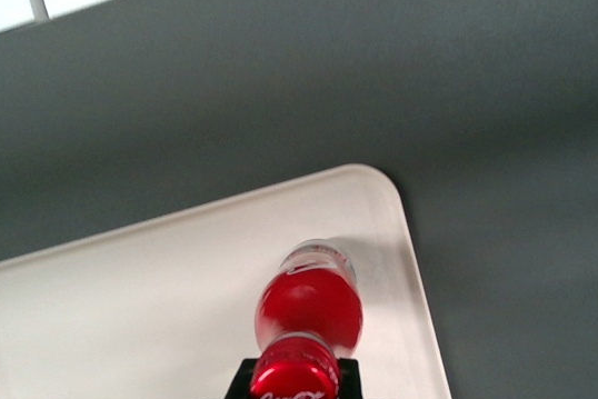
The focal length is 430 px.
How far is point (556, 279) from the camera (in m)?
0.290
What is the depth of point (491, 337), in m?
0.294
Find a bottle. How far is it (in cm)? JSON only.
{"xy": [309, 308], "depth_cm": 17.1}
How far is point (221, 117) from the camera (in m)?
0.303
